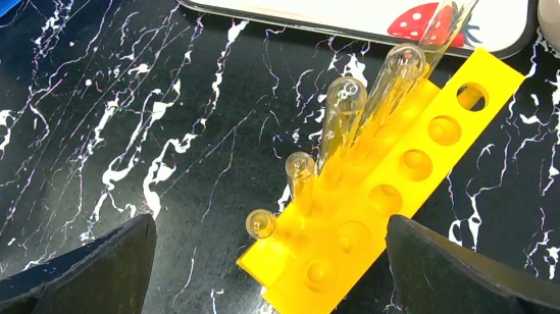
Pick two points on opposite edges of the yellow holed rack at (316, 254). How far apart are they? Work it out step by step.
True size ≈ 22.3 cm
Opposite edges: (269, 302), (494, 57)
Size in pixels = √((494 − 269)² + (302 − 57)²) = 333 px
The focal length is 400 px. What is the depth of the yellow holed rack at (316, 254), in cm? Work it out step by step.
Depth = focal length × true size / size in pixels = 400 × 22.3 / 333 = 26.8 cm
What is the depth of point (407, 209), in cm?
25.6
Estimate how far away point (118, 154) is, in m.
0.376
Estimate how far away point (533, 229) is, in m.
0.337
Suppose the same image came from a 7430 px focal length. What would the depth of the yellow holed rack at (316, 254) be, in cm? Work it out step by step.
Depth = focal length × true size / size in pixels = 7430 × 22.3 / 333 = 497.6 cm
